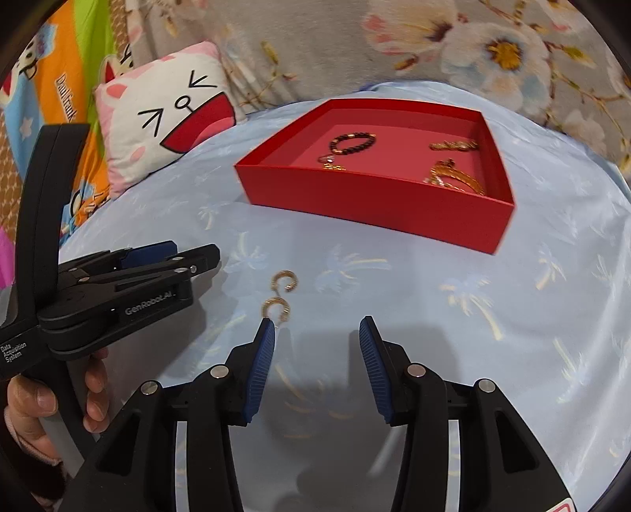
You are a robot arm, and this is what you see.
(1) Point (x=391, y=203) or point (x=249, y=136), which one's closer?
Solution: point (x=391, y=203)
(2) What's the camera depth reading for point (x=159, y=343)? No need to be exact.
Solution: about 147 mm
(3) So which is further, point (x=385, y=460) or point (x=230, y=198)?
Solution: point (x=230, y=198)
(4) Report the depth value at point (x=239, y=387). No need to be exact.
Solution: about 73 mm
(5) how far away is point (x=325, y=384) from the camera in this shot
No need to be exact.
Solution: about 118 mm
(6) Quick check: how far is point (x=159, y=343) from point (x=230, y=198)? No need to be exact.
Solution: about 183 mm
